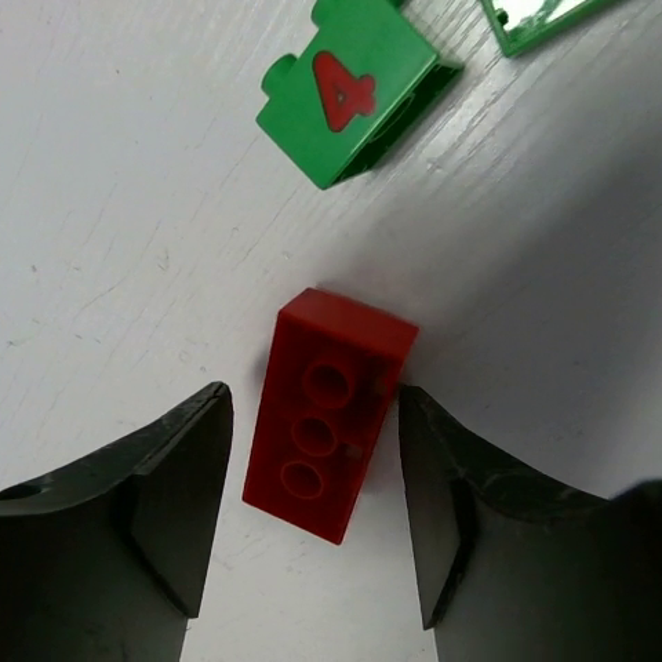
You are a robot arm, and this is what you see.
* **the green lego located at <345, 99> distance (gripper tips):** 0.080 m.
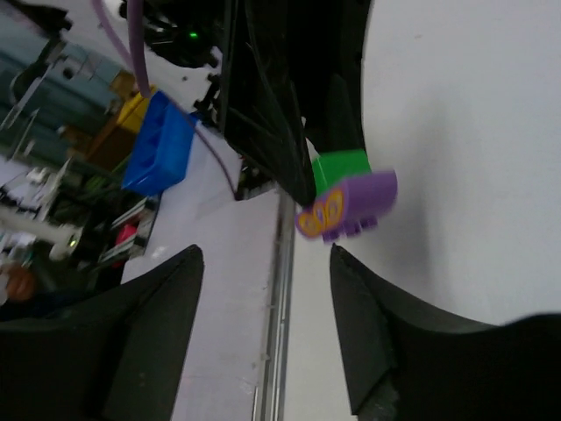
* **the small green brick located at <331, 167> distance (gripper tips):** 0.062 m.
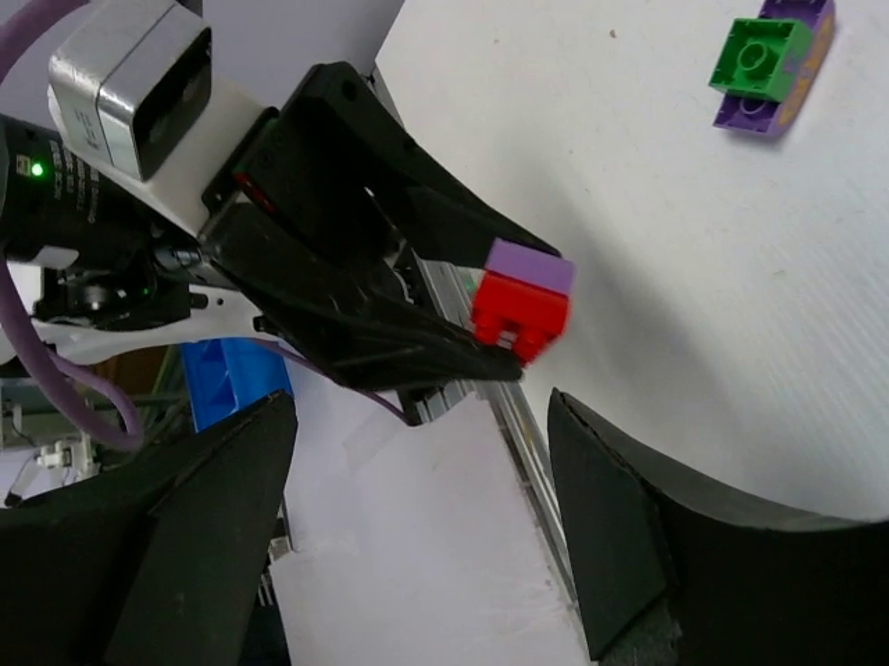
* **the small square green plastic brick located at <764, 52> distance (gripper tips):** 0.246 m.
